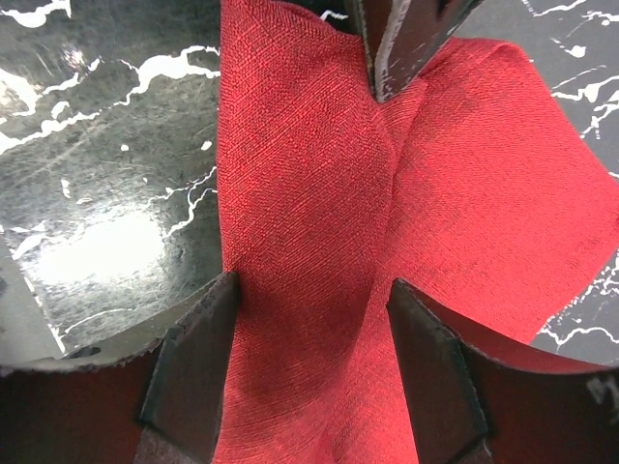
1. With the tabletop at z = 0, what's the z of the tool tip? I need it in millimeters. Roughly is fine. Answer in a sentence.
To bring its tips level with the tabletop, the hand must descend 21 millimeters.
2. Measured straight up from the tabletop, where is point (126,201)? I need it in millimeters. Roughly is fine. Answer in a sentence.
Point (126,201) is 0 millimeters above the tabletop.
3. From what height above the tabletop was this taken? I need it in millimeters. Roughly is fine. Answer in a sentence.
The lens's height over the tabletop is 159 millimeters.
